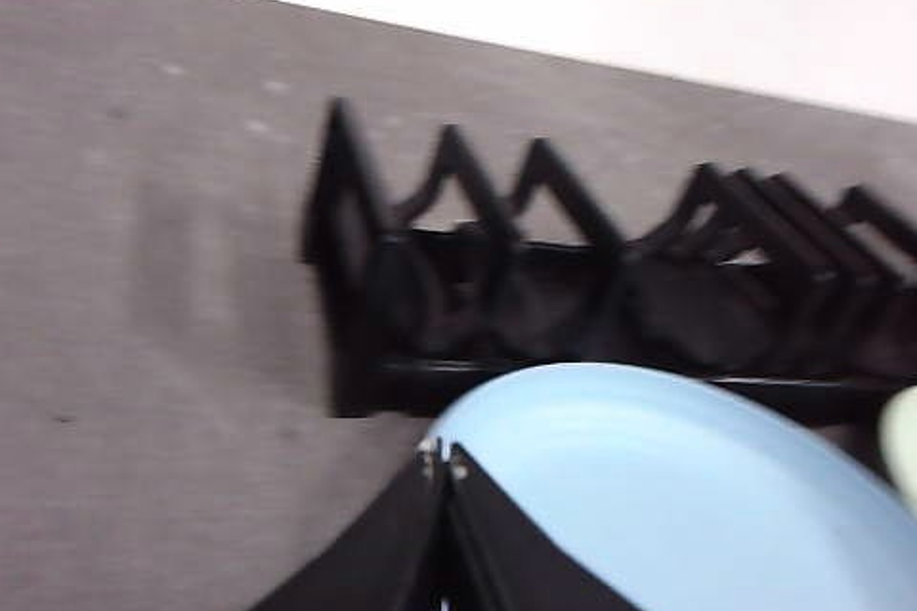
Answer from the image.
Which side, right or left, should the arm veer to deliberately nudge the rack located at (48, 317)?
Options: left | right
left
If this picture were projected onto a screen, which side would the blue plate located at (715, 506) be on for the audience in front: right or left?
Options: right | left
right
